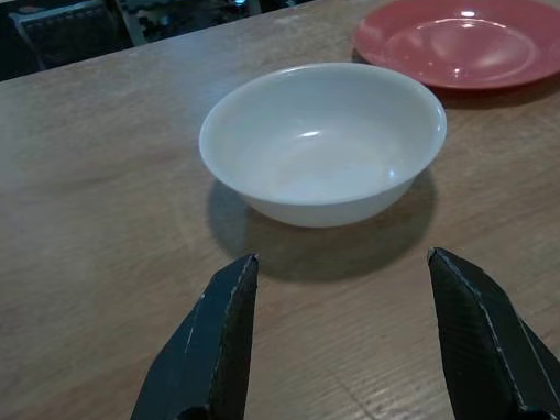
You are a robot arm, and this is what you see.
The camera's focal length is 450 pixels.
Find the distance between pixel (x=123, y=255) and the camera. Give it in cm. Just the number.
29.1
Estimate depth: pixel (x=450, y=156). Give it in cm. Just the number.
31.6
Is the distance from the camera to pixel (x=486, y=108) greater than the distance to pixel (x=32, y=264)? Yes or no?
yes
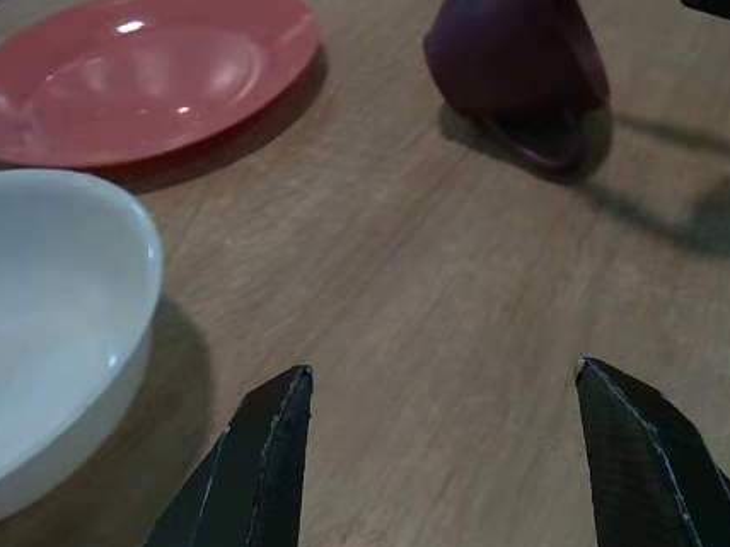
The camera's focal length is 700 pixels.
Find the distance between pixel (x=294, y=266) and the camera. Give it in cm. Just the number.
29.3
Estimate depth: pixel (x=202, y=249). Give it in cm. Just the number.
30.7
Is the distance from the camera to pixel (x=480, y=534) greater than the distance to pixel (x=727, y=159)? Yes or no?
no
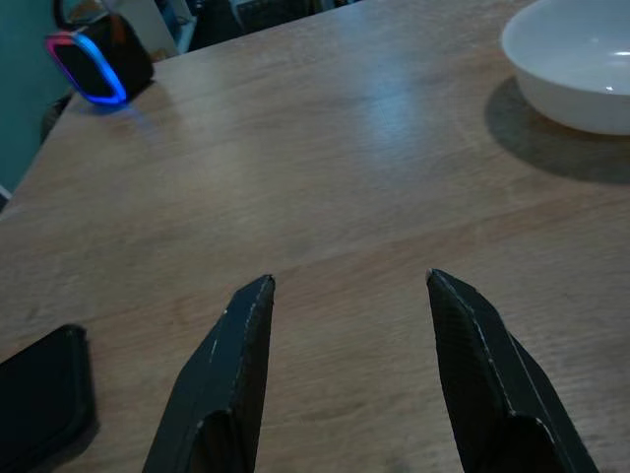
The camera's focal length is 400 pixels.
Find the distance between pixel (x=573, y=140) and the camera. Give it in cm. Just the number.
26.6
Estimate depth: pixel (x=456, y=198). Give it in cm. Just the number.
25.5
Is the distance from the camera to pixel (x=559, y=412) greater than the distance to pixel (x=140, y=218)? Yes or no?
no
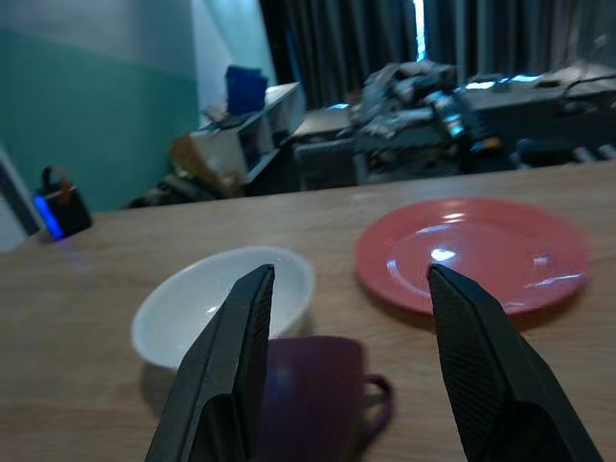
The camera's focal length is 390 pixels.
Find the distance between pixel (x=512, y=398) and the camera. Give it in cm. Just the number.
6.6
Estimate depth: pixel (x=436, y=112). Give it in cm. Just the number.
147.3
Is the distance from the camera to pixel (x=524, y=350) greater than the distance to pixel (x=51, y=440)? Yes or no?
no
